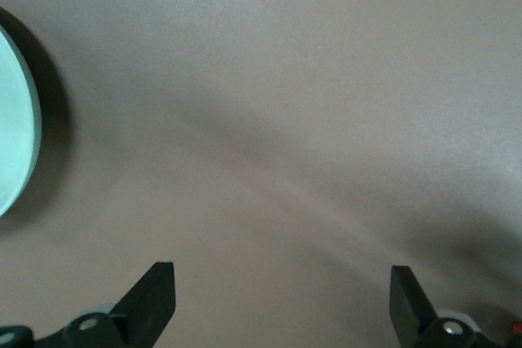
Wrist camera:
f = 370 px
Using the gripper's own axes, the move from the fingertips to the mint-green plate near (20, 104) is 20.3 cm to the left, 8.4 cm up and 11.5 cm forward.
